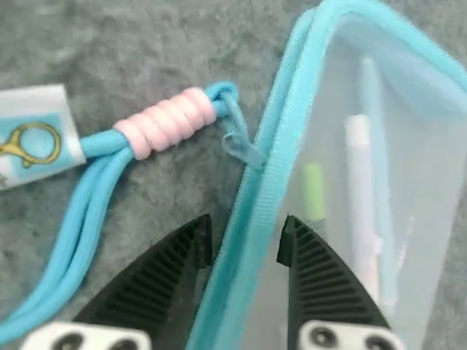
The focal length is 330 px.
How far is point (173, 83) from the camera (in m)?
0.124
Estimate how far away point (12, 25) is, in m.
0.098
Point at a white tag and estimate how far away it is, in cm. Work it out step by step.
Location: (29, 134)
Opposite edges: (19, 89), (44, 177)
Size in pixels = √((44 - 19)² + (177 - 89)²) = 91 px
Real size ≈ 2.6 cm
Distance from the camera = focal length · real size / size in pixels = 330 · 2.6 / 91 = 9.4 cm
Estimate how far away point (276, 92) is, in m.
0.142
